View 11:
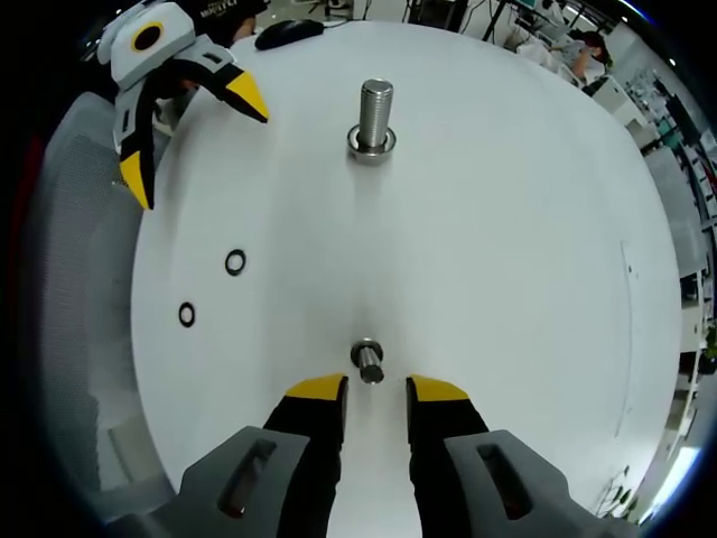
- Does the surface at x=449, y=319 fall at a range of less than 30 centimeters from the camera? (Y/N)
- Y
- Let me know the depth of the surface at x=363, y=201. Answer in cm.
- approx. 16.2 centimeters
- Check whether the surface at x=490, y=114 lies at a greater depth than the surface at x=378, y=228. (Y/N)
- Y
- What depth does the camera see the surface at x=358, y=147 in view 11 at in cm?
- approx. 15.4 centimeters
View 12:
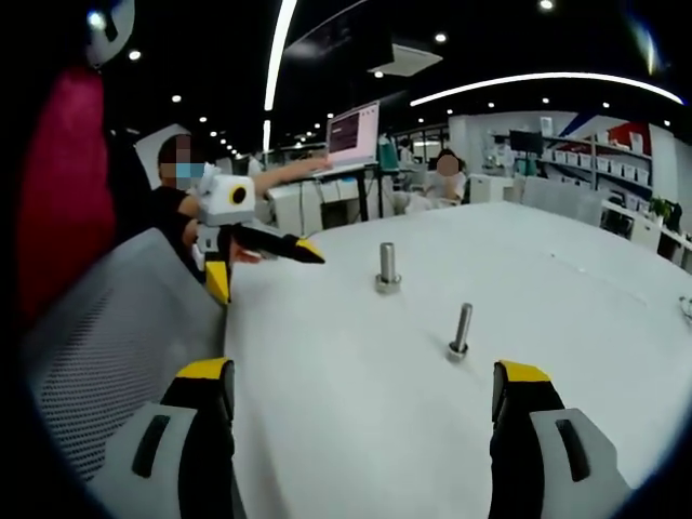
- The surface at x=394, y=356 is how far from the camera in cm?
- approx. 20.6 centimeters
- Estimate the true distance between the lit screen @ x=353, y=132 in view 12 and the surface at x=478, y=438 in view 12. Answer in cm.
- approx. 96.9 centimeters
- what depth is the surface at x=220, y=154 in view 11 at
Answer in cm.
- approx. 16.6 centimeters
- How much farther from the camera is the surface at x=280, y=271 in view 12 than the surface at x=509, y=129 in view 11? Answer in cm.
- 21.8 centimeters
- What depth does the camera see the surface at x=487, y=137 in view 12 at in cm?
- approx. 390.8 centimeters
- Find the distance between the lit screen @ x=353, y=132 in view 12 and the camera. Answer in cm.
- approx. 81.7 centimeters
